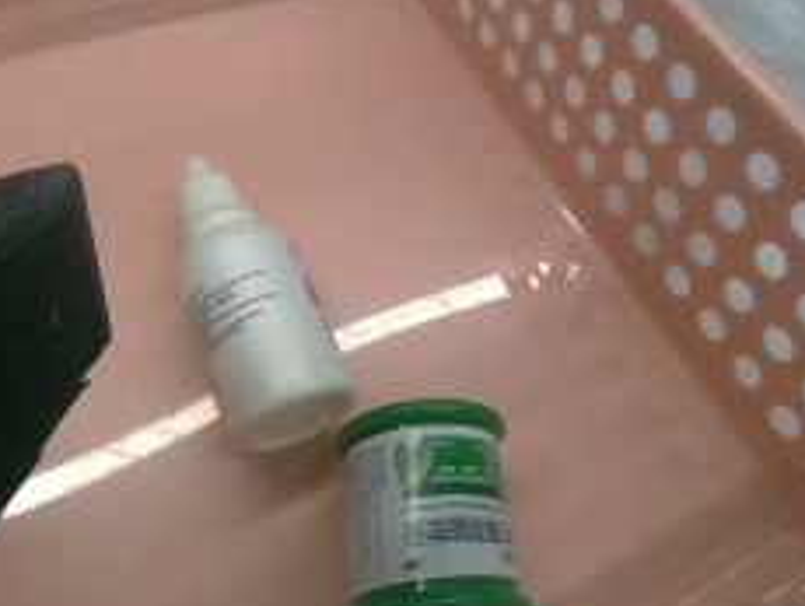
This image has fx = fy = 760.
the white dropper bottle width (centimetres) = 2.7
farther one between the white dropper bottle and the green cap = white dropper bottle
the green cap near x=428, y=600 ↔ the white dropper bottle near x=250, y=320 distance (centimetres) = 7.3
